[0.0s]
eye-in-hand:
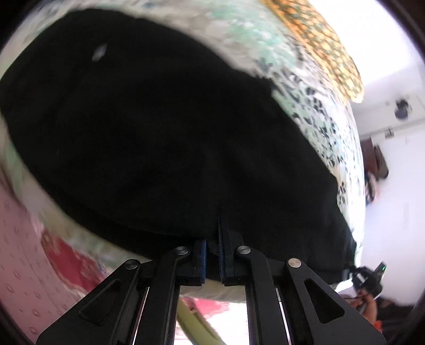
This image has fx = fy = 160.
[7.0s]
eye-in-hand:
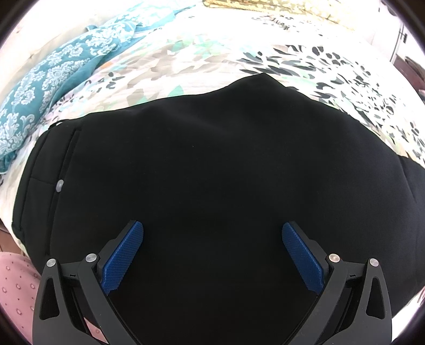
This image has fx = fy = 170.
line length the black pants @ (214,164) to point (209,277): 0.078m
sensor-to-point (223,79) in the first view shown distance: 0.163m
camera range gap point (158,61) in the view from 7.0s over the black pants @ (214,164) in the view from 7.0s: 0.162m
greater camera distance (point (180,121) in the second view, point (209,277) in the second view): point (180,121) in the second view
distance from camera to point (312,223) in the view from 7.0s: 0.096m
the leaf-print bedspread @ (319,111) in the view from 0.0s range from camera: 0.425m
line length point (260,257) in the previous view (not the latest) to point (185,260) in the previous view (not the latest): 0.036m
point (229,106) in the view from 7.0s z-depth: 0.146m
